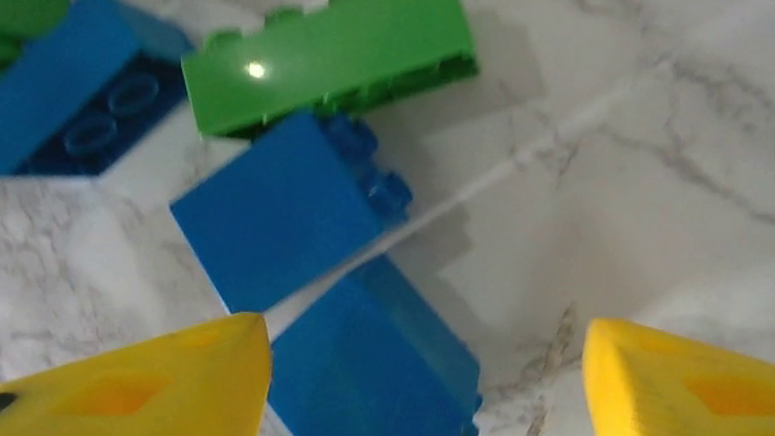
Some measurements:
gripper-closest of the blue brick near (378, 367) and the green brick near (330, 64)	The blue brick
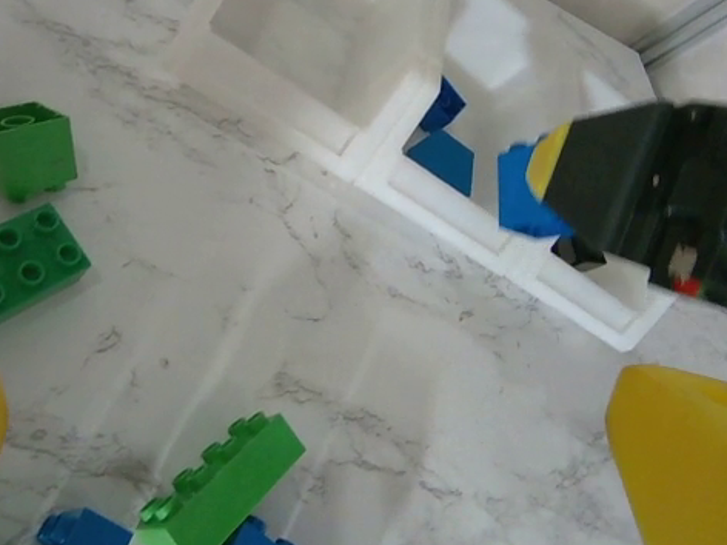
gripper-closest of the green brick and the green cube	The green brick
